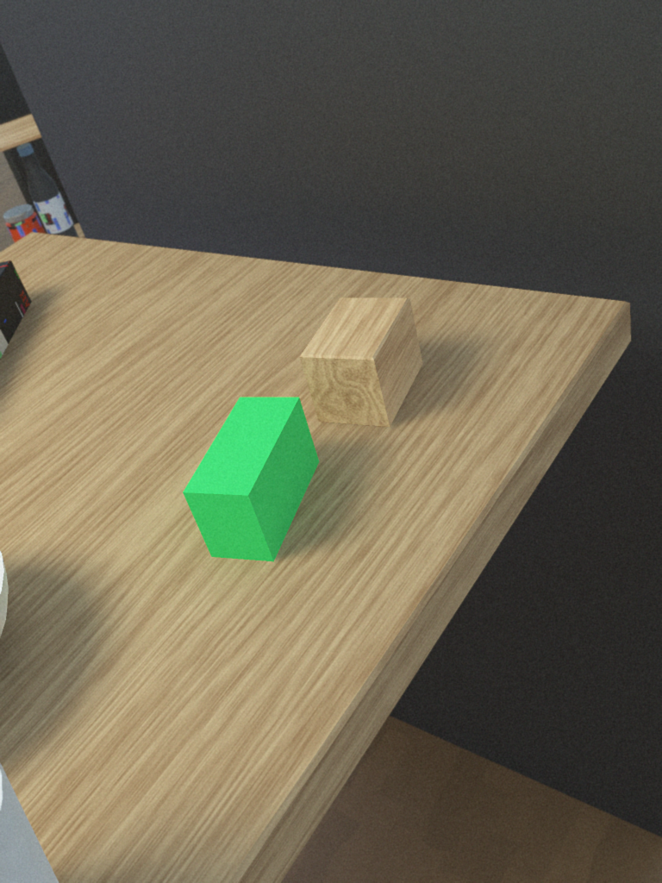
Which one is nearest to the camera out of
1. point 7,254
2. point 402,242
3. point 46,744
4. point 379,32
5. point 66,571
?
point 46,744

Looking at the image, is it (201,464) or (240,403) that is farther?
(240,403)

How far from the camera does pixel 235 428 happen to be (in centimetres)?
42.3

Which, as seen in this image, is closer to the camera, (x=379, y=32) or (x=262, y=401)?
(x=262, y=401)

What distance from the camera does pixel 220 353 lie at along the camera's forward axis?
56.5 cm

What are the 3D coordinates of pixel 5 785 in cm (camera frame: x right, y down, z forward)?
(-9.0, 9.5, 24.4)

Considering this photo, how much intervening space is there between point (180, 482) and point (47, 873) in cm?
23.0

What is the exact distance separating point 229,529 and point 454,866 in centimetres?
77.5

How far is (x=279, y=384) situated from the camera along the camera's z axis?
1.712ft

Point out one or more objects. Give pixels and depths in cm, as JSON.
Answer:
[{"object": "block", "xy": [253, 479], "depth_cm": 39.0}]

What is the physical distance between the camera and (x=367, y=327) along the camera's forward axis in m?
0.46

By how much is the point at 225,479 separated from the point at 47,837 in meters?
0.16

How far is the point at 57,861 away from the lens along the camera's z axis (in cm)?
31.5

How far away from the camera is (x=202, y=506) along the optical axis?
1.300 feet

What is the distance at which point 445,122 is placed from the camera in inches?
22.39

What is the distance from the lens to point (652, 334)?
58.1cm

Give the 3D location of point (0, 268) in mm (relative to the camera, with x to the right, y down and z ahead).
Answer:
(-248, -130, 661)

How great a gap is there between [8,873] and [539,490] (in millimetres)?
570
